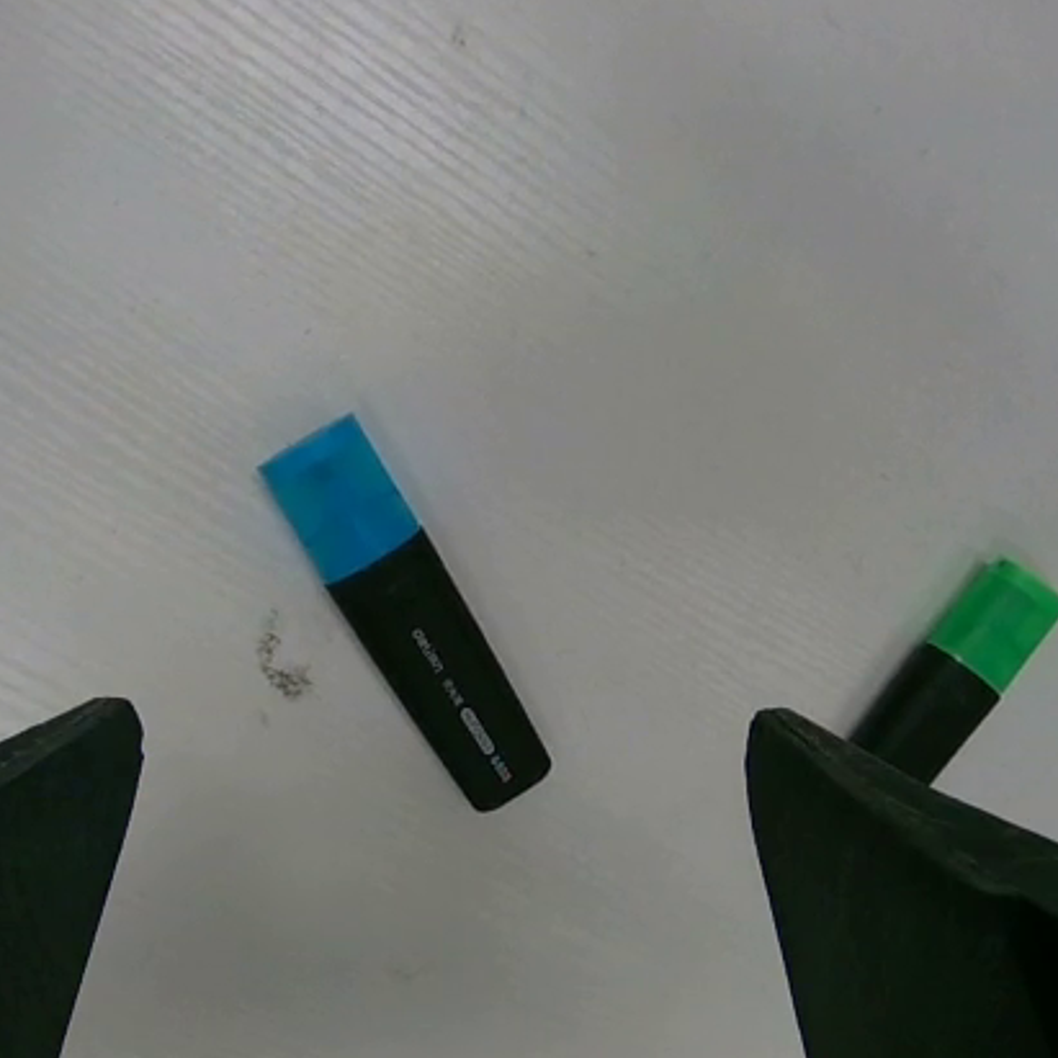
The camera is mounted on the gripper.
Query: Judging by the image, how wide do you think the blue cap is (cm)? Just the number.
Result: 2.5
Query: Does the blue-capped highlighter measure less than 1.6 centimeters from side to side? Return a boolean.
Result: False
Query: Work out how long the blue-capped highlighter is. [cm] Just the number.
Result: 10.3
